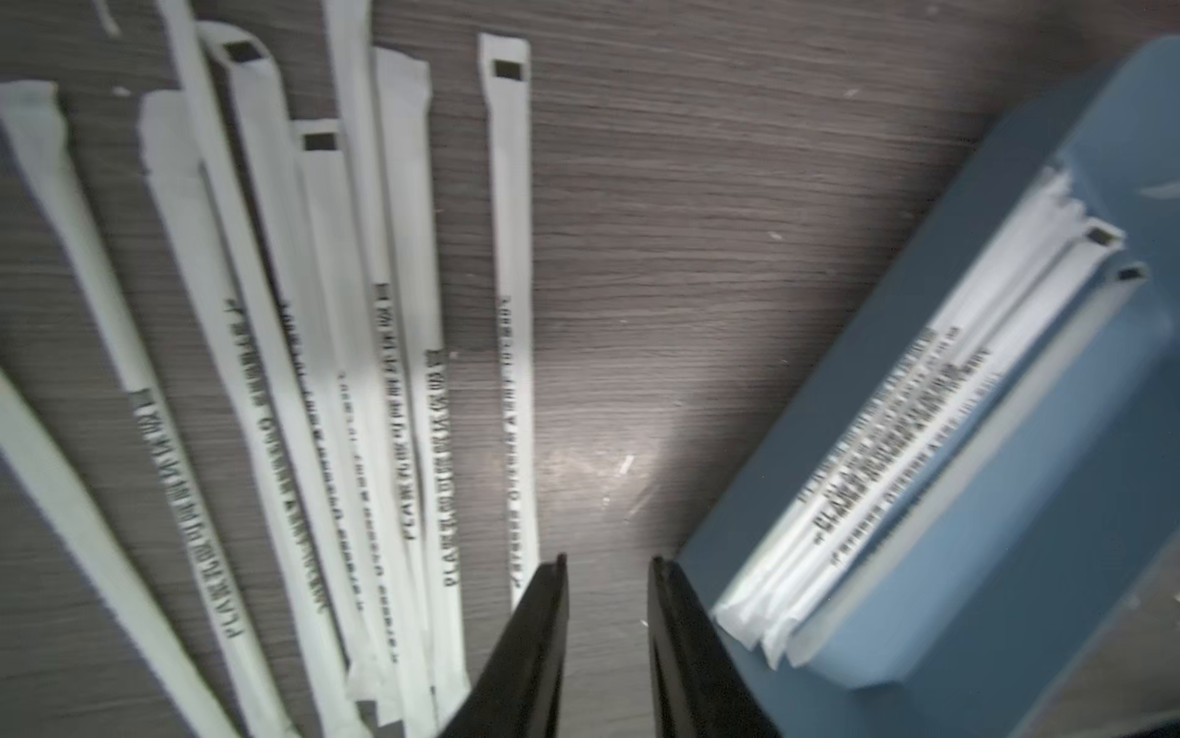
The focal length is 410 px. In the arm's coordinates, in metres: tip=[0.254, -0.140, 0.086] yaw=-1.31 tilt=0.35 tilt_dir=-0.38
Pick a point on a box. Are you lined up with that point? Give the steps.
Box: pixel (1022, 576)
Spot straight below the gripper: (559, 459)
Gap right in the picture ≈ 0.239 m
Gap up in the picture ≈ -0.080 m
Picture right, in the arm's axes = (cos(yaw), sin(yaw)) = (cos(-1.31), sin(-1.31)) = (0.258, -0.966)
Picture up, in the arm's axes = (-sin(yaw), cos(yaw)) = (0.966, 0.258)
Move = gap right × picture right + gap up × picture up = 0.239 × (0.258, -0.966) + (-0.080) × (0.966, 0.258) = (-0.016, -0.252) m
Target = tip + move = (0.254, -0.140) + (-0.016, -0.252) = (0.238, -0.392) m
Length of the move = √((-0.016)² + (-0.252)²) = 0.253 m
Lined up (within 0.02 m)? 0.253 ≥ 0.02, so no
